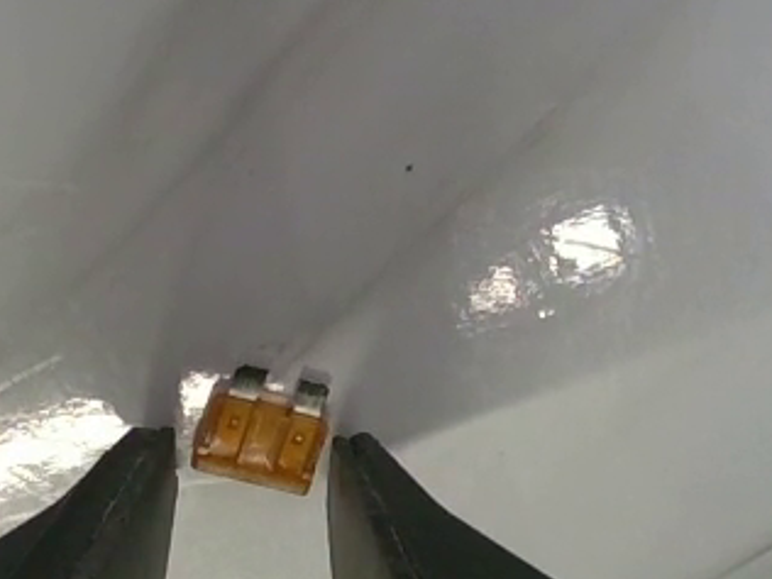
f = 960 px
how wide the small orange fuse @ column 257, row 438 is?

Approximately 1.9 centimeters.

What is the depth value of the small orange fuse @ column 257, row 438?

Approximately 14.5 centimeters.

